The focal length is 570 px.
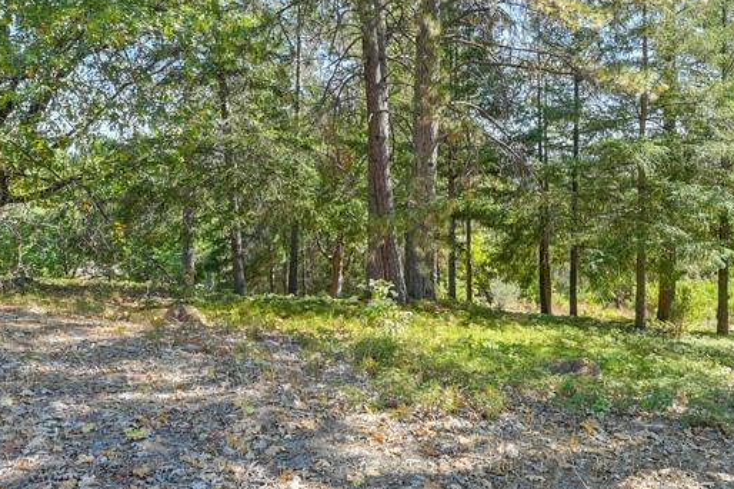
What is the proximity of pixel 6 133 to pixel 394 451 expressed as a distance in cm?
656

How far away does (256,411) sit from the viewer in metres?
4.91

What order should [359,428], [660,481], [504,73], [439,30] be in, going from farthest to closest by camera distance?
[504,73] → [439,30] → [359,428] → [660,481]

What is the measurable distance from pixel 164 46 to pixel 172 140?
151 cm

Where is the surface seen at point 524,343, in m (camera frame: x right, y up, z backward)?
(2.33, -1.41, -8.13)

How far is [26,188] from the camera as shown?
9.72 m

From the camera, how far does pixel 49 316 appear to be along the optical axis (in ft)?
26.2

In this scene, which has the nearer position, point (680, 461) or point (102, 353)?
point (680, 461)

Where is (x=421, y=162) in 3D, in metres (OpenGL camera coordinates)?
(0.99, 1.41, -9.50)

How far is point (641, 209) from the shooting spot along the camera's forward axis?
37.0 ft

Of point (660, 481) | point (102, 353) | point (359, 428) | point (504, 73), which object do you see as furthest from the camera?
point (504, 73)

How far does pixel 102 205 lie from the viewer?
367 inches

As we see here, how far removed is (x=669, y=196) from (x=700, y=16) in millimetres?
4061

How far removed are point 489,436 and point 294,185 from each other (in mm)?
6927

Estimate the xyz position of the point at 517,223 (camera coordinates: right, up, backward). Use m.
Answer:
(3.85, 0.55, -13.89)

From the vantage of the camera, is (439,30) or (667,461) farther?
(439,30)

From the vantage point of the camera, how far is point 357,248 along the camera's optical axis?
57.3 ft

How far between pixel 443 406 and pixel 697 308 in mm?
15053

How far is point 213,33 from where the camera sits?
9.14 meters

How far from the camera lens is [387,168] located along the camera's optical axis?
980cm

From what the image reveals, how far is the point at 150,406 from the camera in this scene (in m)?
4.93

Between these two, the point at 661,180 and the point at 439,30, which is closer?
the point at 439,30

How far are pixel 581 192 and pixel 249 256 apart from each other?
41.2ft
